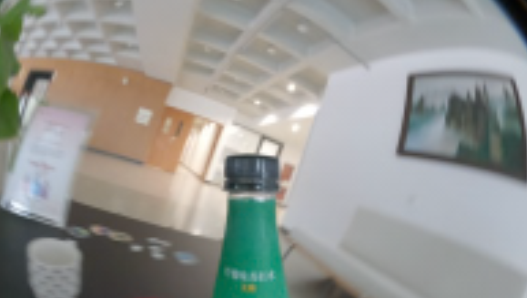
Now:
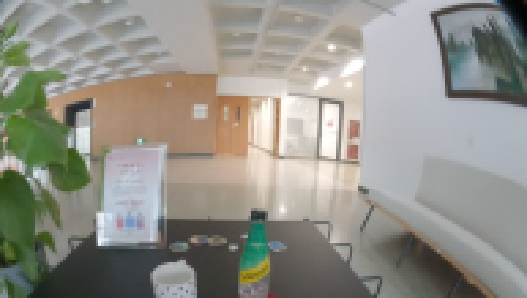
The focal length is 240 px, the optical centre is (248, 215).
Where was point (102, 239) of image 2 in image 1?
[4, 198]
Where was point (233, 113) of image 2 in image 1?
[174, 127]
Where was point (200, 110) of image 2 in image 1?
[144, 115]
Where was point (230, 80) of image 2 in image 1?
[183, 94]
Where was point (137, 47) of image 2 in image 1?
[114, 32]
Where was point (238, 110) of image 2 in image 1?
[180, 126]
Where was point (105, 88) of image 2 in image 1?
[68, 65]
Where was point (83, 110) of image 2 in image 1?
[42, 80]
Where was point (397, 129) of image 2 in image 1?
[332, 178]
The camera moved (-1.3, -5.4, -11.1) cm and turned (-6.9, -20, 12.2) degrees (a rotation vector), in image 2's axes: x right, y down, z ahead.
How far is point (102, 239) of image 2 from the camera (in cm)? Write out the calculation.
Same point in image 1: (4, 198)
Lens distortion: too large to triangulate
Depth ≈ 69.3 cm
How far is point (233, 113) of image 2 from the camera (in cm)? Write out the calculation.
Same point in image 1: (174, 127)
Lens distortion: too large to triangulate
Depth ≈ 694.4 cm
